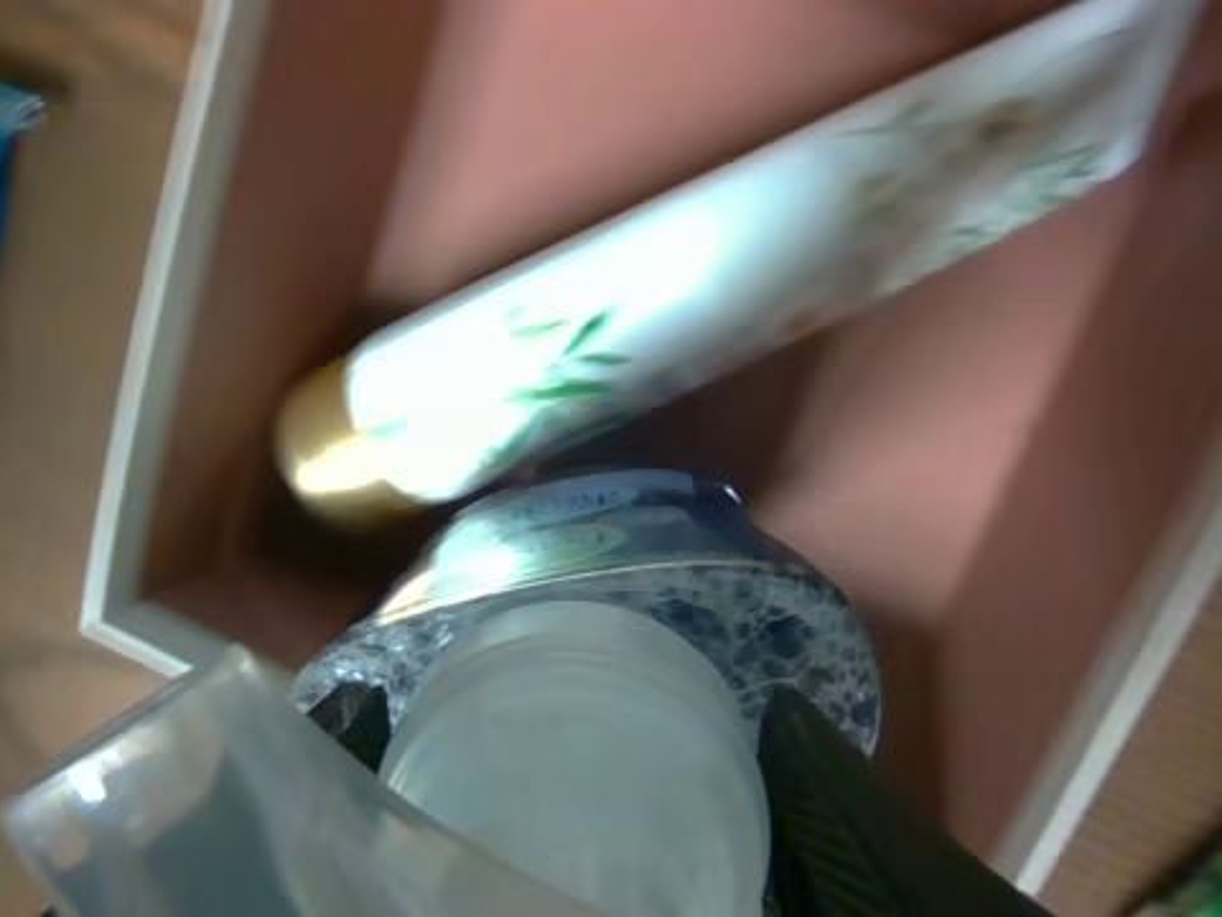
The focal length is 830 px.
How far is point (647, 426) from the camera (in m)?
0.238
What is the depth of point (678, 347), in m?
0.180
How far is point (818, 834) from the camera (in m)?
0.072
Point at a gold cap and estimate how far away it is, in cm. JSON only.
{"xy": [329, 457], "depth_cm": 20.7}
